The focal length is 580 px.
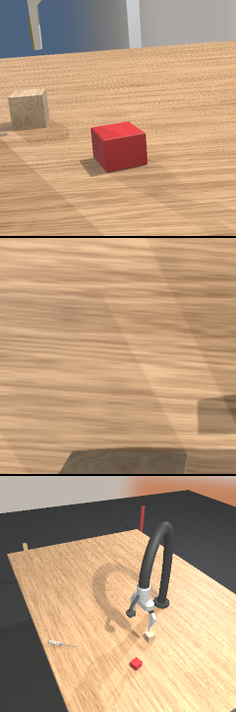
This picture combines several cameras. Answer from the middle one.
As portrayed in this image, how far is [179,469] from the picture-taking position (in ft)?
0.575

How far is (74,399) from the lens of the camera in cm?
18.8

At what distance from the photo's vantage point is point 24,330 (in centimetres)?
18.5

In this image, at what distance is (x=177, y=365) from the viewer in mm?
179

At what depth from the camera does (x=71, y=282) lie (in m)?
0.178

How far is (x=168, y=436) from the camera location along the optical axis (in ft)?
0.609
